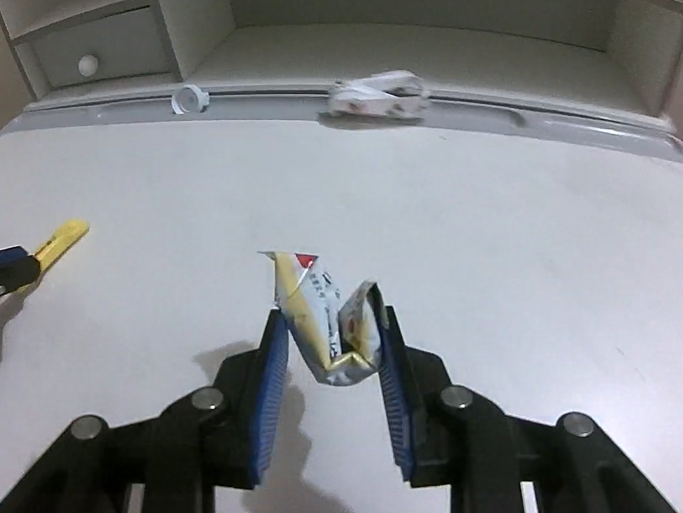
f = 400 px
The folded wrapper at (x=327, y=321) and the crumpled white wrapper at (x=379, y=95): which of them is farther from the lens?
the crumpled white wrapper
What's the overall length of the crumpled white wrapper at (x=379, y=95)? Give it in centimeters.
approx. 7.6 cm
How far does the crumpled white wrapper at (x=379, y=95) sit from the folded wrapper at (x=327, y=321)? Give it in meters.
approx. 0.224 m
